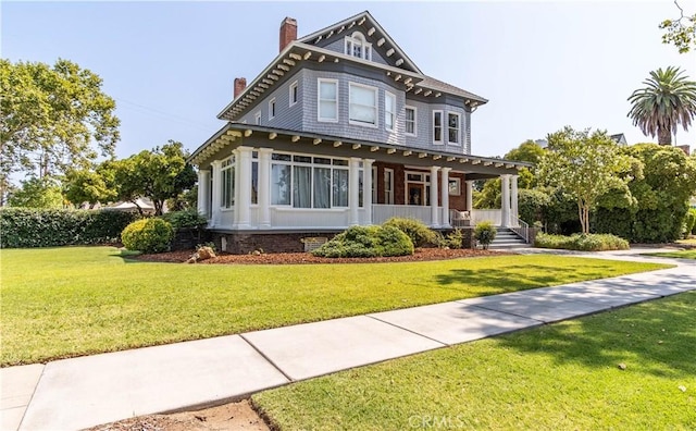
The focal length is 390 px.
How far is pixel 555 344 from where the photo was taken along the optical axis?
14.5 ft

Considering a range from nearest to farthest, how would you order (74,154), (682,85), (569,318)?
(569,318), (74,154), (682,85)

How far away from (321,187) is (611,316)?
1153cm

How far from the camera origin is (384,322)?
534 centimetres

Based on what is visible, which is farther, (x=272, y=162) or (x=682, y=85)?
(x=682, y=85)

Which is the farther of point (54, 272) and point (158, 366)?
point (54, 272)

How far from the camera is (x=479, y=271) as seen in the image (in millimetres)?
10312

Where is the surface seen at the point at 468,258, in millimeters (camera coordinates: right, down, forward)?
(4210, 1505, 13539)

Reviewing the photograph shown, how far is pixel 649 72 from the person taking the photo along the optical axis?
1497 inches

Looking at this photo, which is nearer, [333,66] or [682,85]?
[333,66]

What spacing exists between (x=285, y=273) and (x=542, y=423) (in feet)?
24.0

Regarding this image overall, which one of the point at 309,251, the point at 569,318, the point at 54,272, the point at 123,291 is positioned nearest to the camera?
the point at 569,318

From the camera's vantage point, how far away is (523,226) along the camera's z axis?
20953 mm

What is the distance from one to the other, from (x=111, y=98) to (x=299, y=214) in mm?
22644

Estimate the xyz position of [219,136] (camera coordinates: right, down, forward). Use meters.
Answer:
(-4.85, -2.97, 14.55)

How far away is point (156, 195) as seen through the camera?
27.2 metres

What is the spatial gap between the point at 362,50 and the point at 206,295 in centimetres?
1558

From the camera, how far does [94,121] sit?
28.5 meters

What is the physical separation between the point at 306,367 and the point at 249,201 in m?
10.9

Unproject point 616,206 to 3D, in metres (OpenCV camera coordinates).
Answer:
(15.09, -0.52, 21.75)

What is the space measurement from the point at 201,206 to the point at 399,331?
18.0 metres

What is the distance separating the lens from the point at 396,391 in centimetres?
322

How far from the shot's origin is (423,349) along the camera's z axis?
13.9ft
